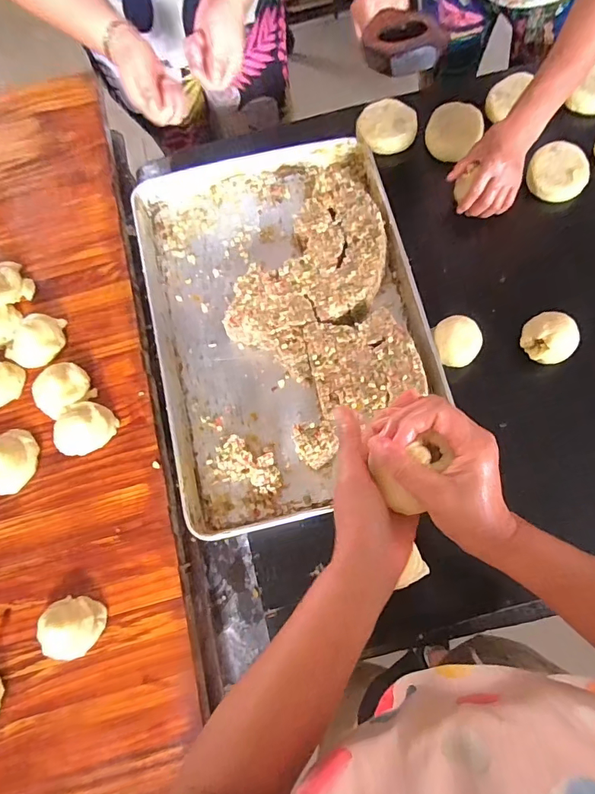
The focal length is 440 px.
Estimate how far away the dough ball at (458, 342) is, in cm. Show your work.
Edge pixels: (458, 315), (458, 368)
Physical span ≈ 8.2 cm
Apparent span = 368 - 315 = 53 px
Depth = focal length × physical span / apparent span = 440 × 8.2 / 53 = 68.1 cm
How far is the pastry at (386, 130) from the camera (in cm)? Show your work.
Edge pixels: (355, 127), (417, 127)
Physical span ≈ 10.9 cm
Apparent span = 417 - 355 = 62 px
Depth = focal length × physical span / apparent span = 440 × 10.9 / 62 = 77.4 cm
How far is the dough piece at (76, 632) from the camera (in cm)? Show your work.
Edge pixels: (36, 627), (105, 627)
Physical span ≈ 9.2 cm
Apparent span = 105 - 36 = 69 px
Depth = focal length × physical span / apparent span = 440 × 9.2 / 69 = 58.7 cm
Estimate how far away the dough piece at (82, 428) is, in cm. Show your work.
Edge pixels: (53, 428), (119, 428)
Physical span ≈ 9.6 cm
Apparent span = 119 - 53 = 66 px
Depth = focal length × physical span / apparent span = 440 × 9.6 / 66 = 64.0 cm
